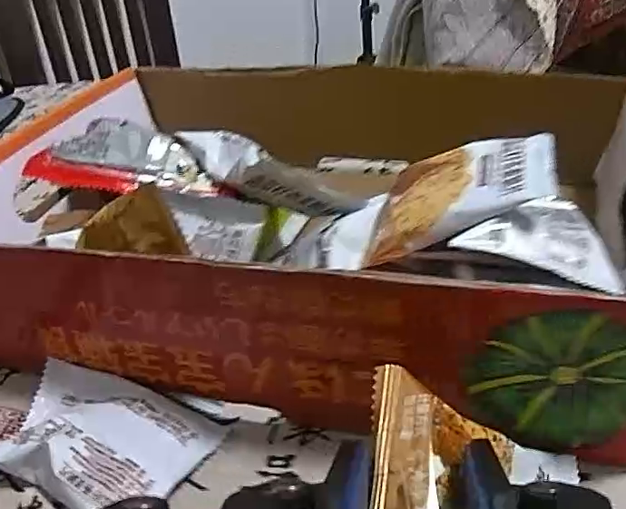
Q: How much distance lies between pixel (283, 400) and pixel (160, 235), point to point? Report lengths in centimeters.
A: Approx. 7.1 cm
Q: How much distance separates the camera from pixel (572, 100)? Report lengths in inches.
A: Approx. 14.1 in
